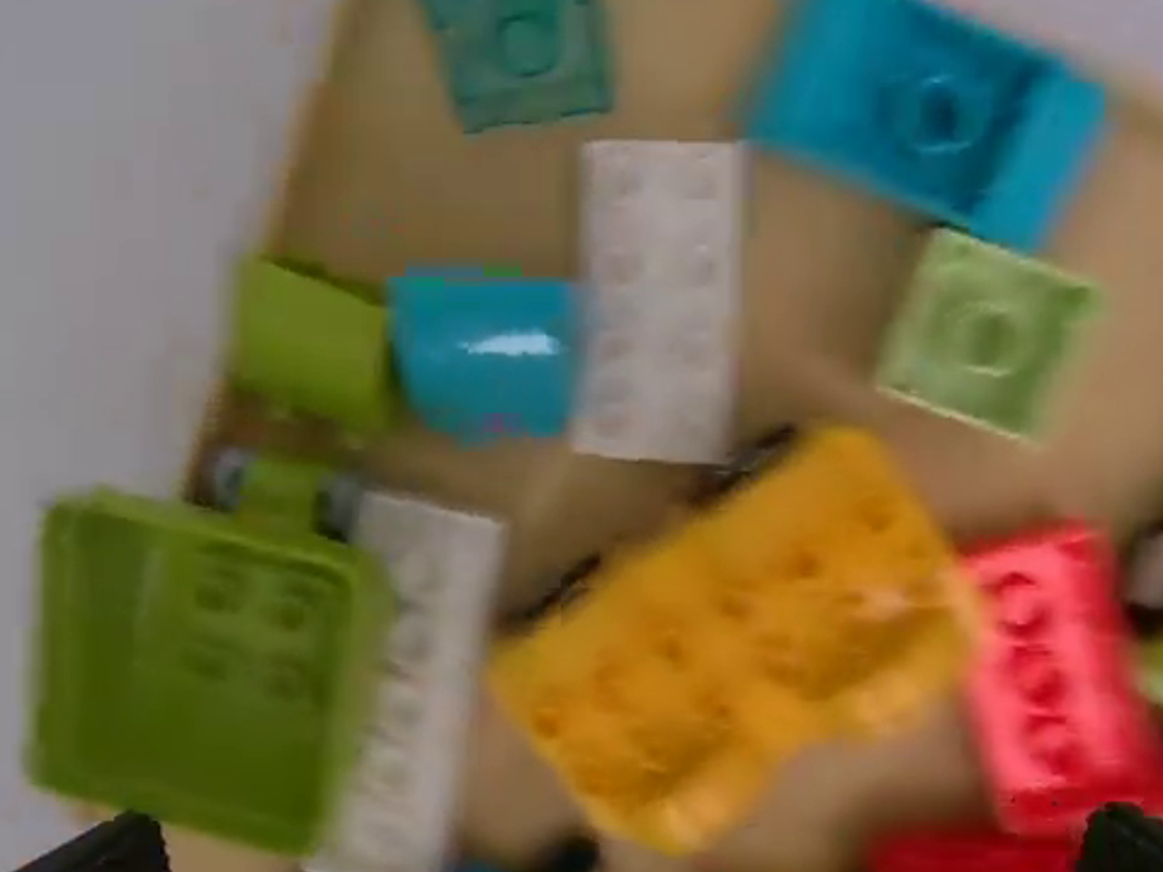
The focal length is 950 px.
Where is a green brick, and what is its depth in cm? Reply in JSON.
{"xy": [984, 333], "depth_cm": 18.1}
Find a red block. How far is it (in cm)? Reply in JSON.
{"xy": [1067, 739], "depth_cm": 20.6}
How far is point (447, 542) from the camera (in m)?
0.212
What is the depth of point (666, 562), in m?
0.194
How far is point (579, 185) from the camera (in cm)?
20.1
